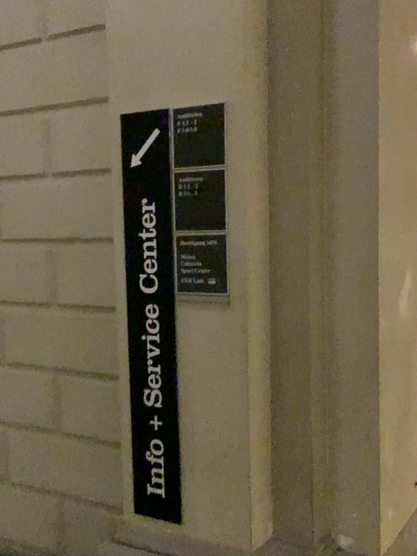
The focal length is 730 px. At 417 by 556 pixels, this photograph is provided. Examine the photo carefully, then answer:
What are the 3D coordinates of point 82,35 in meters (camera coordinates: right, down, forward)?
(-0.51, -0.98, 2.91)

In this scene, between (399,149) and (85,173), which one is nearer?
(399,149)

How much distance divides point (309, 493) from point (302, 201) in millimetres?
1064

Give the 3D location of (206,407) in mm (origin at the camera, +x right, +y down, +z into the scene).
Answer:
(-9, 449, 2545)

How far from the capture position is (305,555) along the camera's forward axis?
2.66 m

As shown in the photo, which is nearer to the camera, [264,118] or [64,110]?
[264,118]

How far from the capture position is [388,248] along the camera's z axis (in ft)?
8.53

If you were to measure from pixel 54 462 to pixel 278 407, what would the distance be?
1.11 meters

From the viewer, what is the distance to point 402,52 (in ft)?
8.73

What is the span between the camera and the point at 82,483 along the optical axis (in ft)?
10.1

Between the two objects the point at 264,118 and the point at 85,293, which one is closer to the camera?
the point at 264,118

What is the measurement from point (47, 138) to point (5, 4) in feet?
2.06

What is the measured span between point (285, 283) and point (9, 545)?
1861 mm

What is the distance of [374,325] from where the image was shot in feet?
8.50

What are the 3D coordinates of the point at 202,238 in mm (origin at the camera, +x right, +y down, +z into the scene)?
(-21, -134, 2503)

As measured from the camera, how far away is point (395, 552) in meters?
2.80

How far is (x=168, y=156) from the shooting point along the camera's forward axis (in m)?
2.56

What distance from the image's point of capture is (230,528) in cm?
258

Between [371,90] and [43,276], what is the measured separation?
59.8 inches

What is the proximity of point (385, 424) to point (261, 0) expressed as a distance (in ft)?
5.01

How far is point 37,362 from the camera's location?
125 inches
